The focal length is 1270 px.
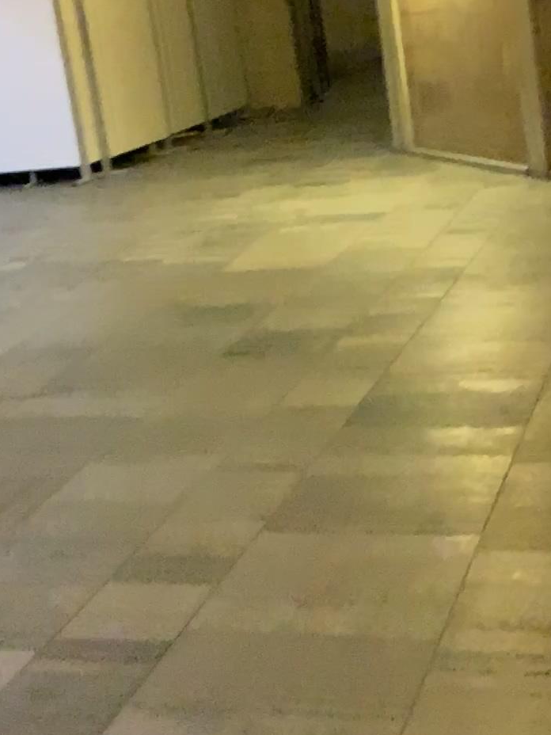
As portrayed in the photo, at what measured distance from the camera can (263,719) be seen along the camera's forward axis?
2589 millimetres

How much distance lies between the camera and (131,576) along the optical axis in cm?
328

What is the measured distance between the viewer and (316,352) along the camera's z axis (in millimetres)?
4892

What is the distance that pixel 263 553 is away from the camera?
330 centimetres

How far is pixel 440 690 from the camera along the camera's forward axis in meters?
2.58

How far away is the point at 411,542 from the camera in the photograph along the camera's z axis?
3.24m

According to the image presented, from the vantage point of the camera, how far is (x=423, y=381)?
4.41 meters

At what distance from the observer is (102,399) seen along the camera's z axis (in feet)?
15.4
